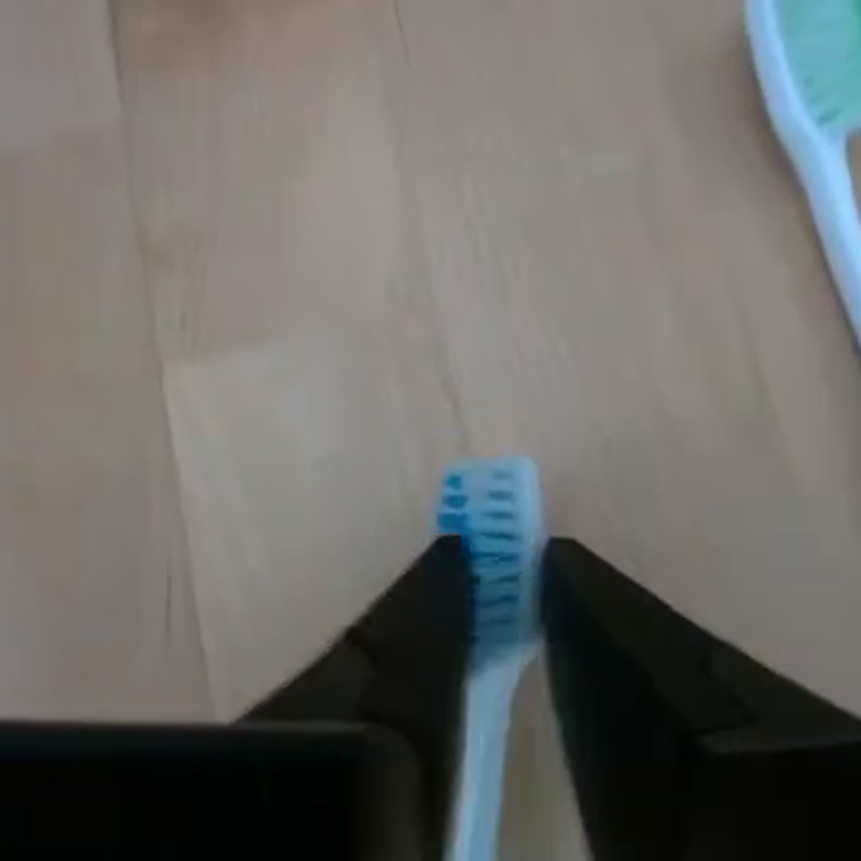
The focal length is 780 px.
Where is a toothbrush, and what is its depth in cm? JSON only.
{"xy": [488, 500], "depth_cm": 11.1}
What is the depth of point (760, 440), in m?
0.116
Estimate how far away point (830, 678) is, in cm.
10.9
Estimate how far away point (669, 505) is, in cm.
11.6
